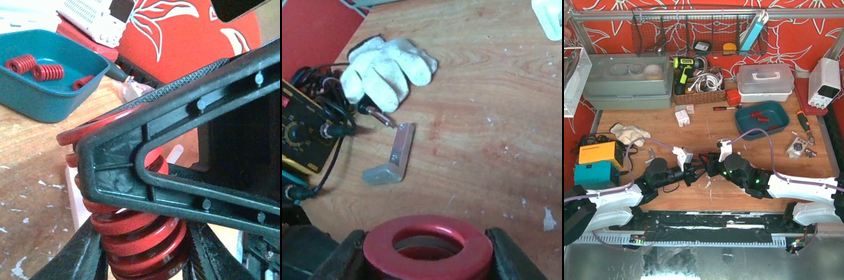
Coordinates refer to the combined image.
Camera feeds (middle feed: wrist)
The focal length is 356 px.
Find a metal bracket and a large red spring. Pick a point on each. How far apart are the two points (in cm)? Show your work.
Metal bracket: pixel (393, 158), depth ≈ 38.6 cm
Large red spring: pixel (430, 270), depth ≈ 7.4 cm
Gap across the image ≈ 3.7 cm
Depth gap = 38.6 - 7.4 = 31.2 cm
Straight-line distance = √(gap across the image² + depth gap²) = √(3.7² + 31.2²) = 31.4 cm
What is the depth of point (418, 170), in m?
0.37
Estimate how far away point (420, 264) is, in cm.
7.6
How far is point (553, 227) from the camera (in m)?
0.26
